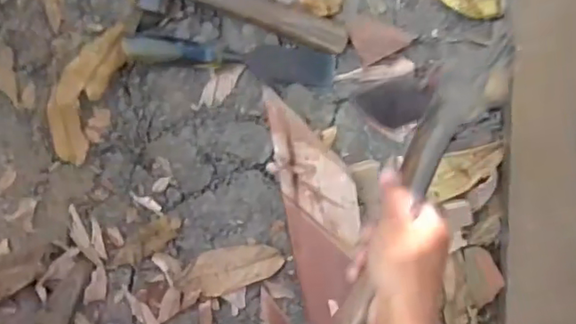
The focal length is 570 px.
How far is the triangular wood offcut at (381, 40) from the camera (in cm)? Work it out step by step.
Edges: (359, 60), (416, 36)
True span ≈ 7.4 cm
Apparent span = sqrt((416 - 359)^2 + (60 - 36)^2) = 62 px
Depth = focal length * true span / apparent span = 570 * 7.4 / 62 = 68.0 cm
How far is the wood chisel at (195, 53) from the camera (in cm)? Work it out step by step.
Edges: (124, 52), (334, 69)
True span ≈ 24.3 cm
Apparent span = sqrt((334 - 124)^2 + (69 - 52)^2) = 211 px
Depth = focal length * true span / apparent span = 570 * 24.3 / 211 = 65.6 cm
